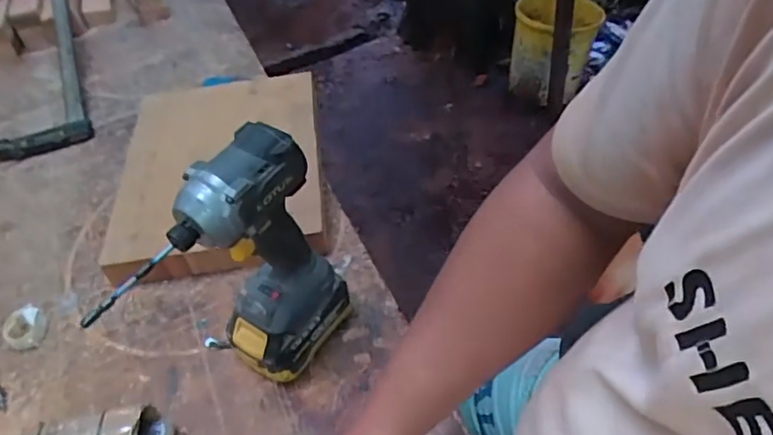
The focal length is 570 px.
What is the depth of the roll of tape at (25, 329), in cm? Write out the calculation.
Edge pixels: (28, 304), (28, 349)
True size ≈ 5.0 cm
Size in the image = 349 - 304 = 45 px
Distance = focal length · true size / size in the image = 570 · 5.0 / 45 = 63.3 cm
